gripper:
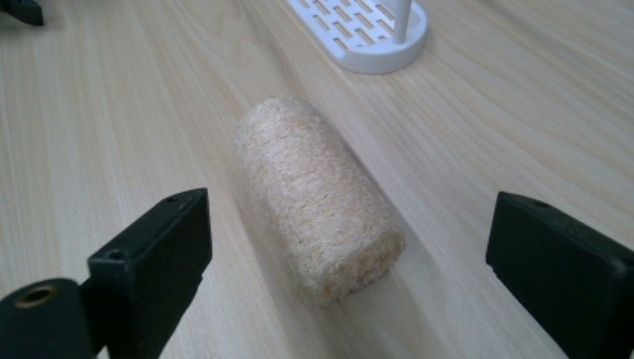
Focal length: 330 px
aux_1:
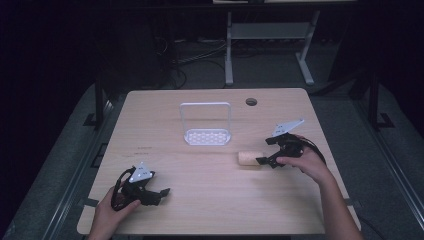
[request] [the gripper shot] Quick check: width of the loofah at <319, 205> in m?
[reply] Approx. 0.043 metres
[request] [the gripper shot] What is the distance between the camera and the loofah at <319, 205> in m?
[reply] Approx. 0.114 metres
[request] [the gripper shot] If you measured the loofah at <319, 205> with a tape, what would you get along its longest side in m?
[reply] Approx. 0.089 metres
